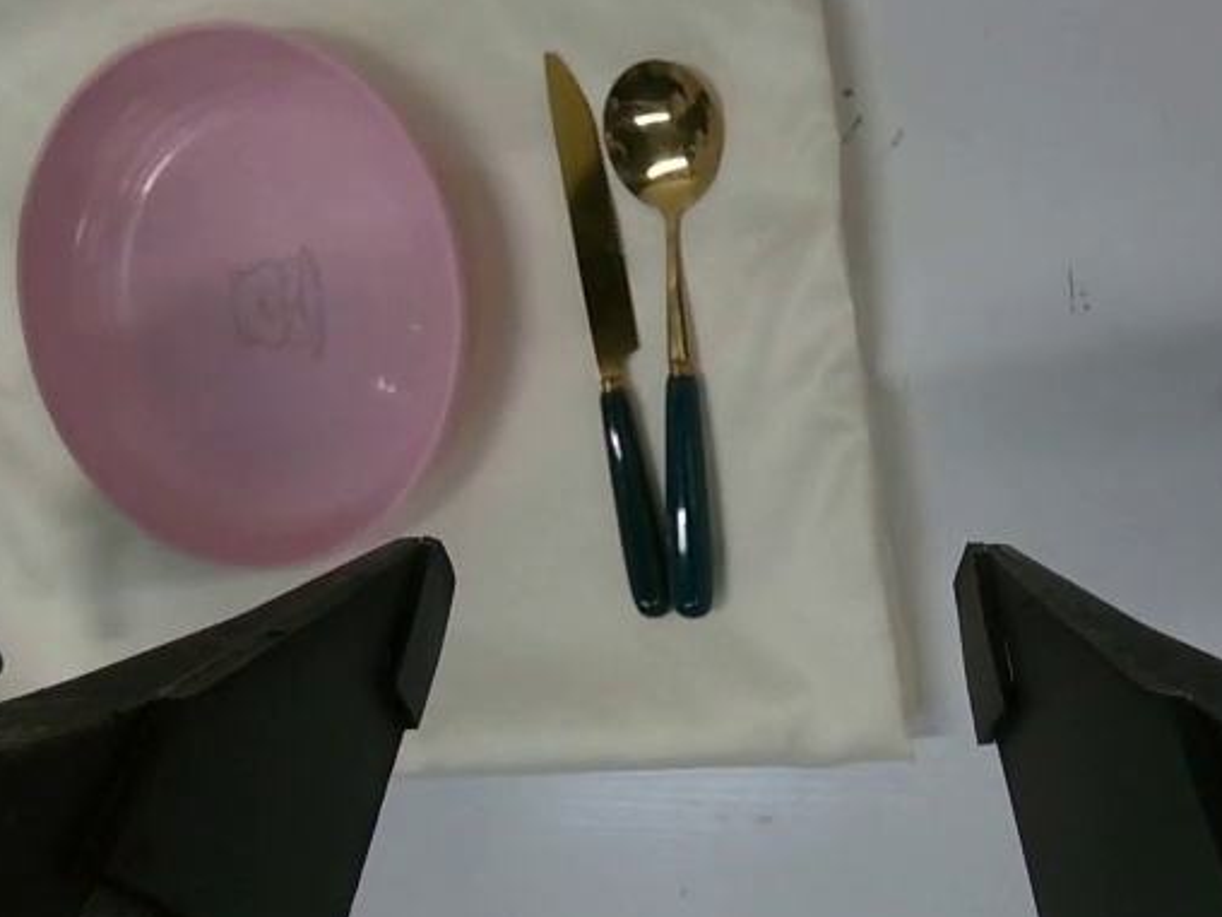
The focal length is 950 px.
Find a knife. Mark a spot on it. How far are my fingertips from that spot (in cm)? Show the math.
Where the fingertips would meet: pixel (698, 564), depth ~ 14.9 cm
Knife: pixel (595, 220), depth ~ 32.4 cm
Ahead = object depth - fingertip depth = 32.4 - 14.9 = 17.5 cm
Right of the fingertips ~ -4.2 cm
Down from the fingertips ~ -9.5 cm
Distance = sqrt(ahead**2 + right**2 + down**2) = sqrt(17.5**2 + (-4.2)**2 + (-9.5)**2) = 20.4 cm
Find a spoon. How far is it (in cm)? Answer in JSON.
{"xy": [662, 126], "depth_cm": 30.3}
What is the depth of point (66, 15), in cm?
37.4
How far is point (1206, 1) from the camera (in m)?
0.270
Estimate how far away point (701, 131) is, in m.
0.304
